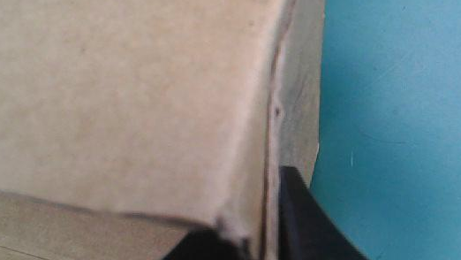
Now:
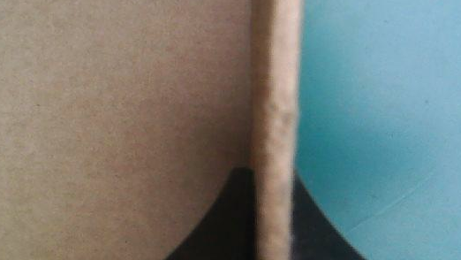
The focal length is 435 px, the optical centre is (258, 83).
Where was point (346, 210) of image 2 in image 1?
[361, 70]
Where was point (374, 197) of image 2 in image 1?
[379, 60]
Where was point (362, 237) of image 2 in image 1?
[372, 87]
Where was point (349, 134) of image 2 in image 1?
[360, 22]
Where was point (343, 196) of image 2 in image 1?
[359, 61]
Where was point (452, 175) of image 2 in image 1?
[428, 41]
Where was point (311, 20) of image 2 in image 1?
out of view
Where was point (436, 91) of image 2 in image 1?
out of view
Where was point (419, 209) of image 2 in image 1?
[408, 65]
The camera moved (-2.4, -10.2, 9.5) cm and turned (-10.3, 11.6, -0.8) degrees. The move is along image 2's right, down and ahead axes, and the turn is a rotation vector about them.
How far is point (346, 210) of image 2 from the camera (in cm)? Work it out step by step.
Match in image 1: (361, 70)
Lens distortion: small
With the camera's turn undone = (361, 70) rotated by (10.3, -11.6, 0.8) degrees = (273, -8)
Shift in y = -8 - 210 = -218 px
Pixels from centre = -8 - 83 = -91 px
Depth = (focal length × move down - pixels from centre × move ahead) / shift = (435 × (-10.2) - (-91) × 9.5) / (-218) = (-4437 - (-864.5)) / (-218) = -3572.5 / (-218) = 16.4 cm
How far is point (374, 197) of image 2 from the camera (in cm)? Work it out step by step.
Match in image 1: (379, 60)
Lens distortion: small
With the camera's turn undone = (379, 60) rotated by (10.3, -11.6, 0.8) degrees = (290, -17)
Shift in y = -17 - 197 = -214 px
Pixels from centre = -17 - 83 = -100 px
Depth = (focal length × move down - pixels from centre × move ahead) / shift = (435 × (-10.2) - (-100) × 9.5) / (-214) = (-4437 - (-950)) / (-214) = -3487 / (-214) = 16.3 cm
